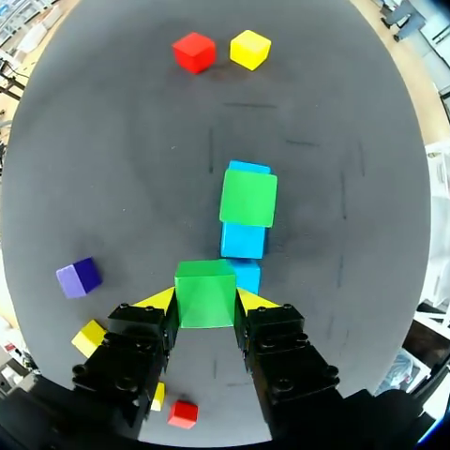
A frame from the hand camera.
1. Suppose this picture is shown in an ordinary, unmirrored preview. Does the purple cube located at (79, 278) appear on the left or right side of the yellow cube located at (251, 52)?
Left
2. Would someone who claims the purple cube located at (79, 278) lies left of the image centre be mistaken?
No
